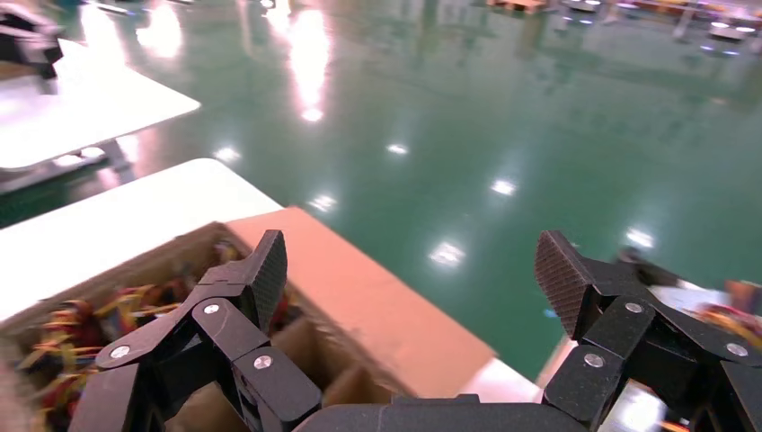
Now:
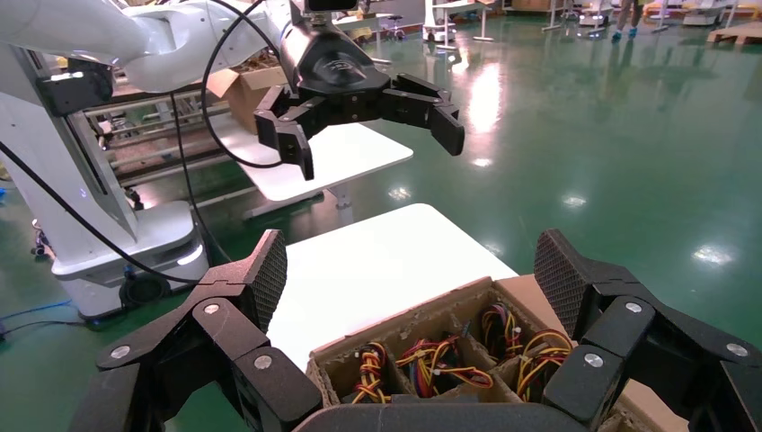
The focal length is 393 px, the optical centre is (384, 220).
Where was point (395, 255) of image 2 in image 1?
[170, 213]
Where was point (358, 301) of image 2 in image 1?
hidden
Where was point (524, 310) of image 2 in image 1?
[244, 244]
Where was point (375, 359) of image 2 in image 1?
[71, 316]
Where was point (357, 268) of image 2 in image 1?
[123, 231]
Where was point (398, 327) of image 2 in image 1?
[111, 280]
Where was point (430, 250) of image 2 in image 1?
[210, 204]
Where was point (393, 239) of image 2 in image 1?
[168, 197]
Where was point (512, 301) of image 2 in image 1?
[236, 237]
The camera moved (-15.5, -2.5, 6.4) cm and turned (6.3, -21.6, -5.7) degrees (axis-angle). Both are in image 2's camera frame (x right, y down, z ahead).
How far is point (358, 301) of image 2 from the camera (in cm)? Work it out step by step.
Match in image 1: hidden, so can't triangulate
Depth: about 80.6 cm
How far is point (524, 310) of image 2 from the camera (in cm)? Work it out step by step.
Match in image 1: (244, 244)
Lens distortion: small
Corrected for the turn = (244, 244) rotated by (-6.3, 21.6, 5.7) degrees = (393, 279)
Parallax in x = 393 - 524 = -131 px
Pixels from centre = 393 - 384 = 9 px
Depth = (focal length * move right - pixels from centre * move ahead) / parallax = (393 * (-15.5) - 9 * 6.4) / (-131) = (-6091.5 - 57.6) / (-131) = -6149.1 / (-131) = 46.9 cm
